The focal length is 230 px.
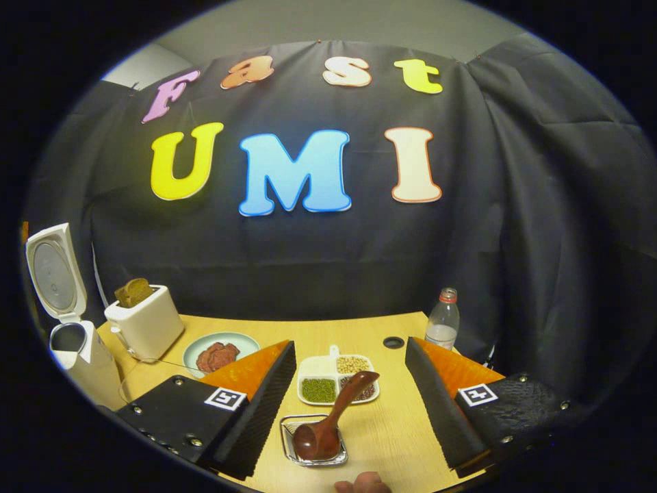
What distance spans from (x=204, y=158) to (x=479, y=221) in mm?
950

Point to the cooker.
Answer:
[79,357]

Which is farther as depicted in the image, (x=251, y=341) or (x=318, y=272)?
(x=318, y=272)

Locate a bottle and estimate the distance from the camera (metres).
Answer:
(443,318), 0.316 metres

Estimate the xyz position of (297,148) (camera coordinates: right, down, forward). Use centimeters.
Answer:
(-10.3, -34.8, 61.8)

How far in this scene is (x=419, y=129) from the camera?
60.3 cm

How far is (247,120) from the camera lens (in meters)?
0.600

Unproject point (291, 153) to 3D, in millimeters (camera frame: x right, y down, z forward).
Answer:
(-121, -329, 620)

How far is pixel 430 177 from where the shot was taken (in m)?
0.620

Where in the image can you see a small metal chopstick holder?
(292, 428)

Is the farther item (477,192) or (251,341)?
(477,192)

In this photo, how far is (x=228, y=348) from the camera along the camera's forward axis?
1.477 ft

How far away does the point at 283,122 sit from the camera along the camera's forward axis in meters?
0.607

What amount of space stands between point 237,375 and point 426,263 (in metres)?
0.681

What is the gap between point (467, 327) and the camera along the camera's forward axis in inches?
24.20

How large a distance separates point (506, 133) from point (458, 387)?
92.7cm

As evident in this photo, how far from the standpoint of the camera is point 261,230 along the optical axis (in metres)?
0.641

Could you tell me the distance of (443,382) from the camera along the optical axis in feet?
0.242

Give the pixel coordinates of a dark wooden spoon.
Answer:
(332,417)

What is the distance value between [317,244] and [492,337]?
0.752 meters

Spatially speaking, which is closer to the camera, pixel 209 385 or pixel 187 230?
pixel 209 385

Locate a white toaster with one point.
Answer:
[144,322]
